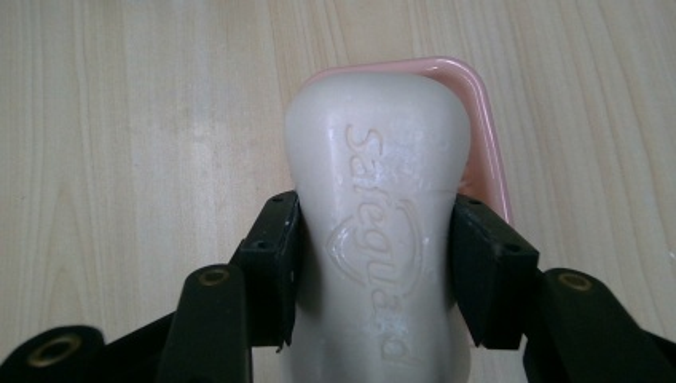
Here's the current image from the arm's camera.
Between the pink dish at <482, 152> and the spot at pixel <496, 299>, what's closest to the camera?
spot at pixel <496, 299>
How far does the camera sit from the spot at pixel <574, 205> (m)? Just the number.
0.175
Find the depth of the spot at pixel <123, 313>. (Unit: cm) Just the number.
17.0
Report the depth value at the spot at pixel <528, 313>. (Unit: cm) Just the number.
6.6
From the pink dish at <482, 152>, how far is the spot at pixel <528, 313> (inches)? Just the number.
3.7
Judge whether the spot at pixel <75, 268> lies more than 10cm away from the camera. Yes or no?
yes
